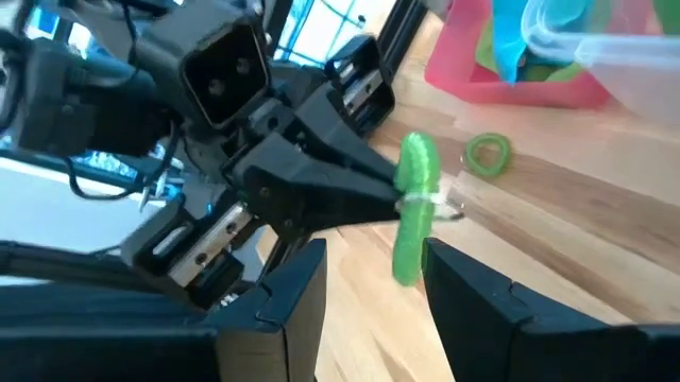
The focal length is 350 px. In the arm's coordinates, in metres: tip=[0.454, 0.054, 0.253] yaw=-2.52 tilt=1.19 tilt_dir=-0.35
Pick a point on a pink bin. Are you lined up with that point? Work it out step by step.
Pink bin: pixel (454, 73)
Where the gripper would land, going straight down: (662, 325)
Offset right in the picture ≈ -0.084 m
Offset up in the picture ≈ 0.296 m
Picture right, in the arm's axes = (cos(yaw), sin(yaw)) = (cos(-2.52), sin(-2.52)) = (-0.813, -0.582)
Picture up, in the arm's axes = (-sin(yaw), cos(yaw)) = (0.582, -0.813)
Move = offset right × picture right + offset up × picture up = -0.084 × (-0.813, -0.582) + 0.296 × (0.582, -0.813) = (0.241, -0.192) m
Target = tip + move = (0.454, 0.054) + (0.241, -0.192) = (0.695, -0.138) m
Length of the move = √(0.241² + (-0.192)²) = 0.308 m
Lined up (within 0.02 m)? 0.308 ≥ 0.02, so no
